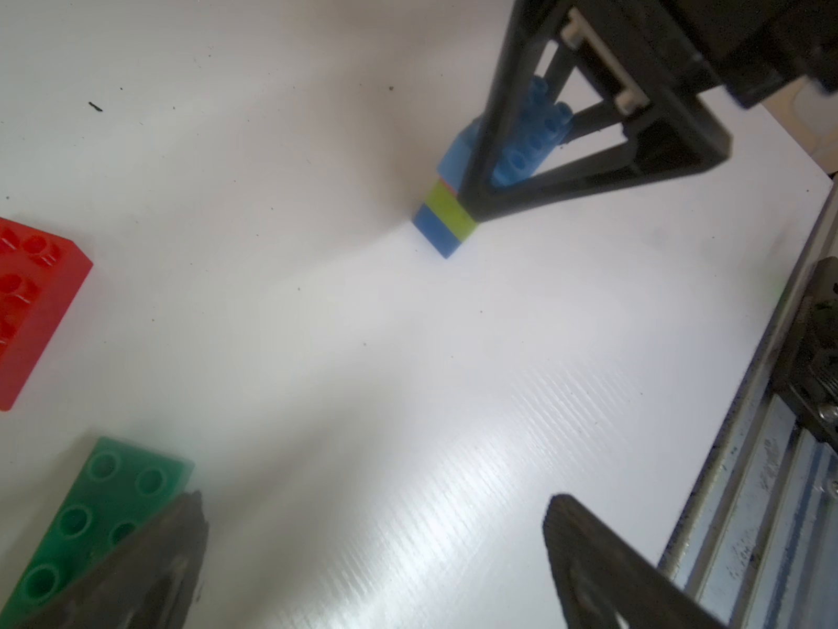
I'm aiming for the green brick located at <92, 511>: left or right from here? Left, that's it.
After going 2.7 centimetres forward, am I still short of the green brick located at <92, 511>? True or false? False.
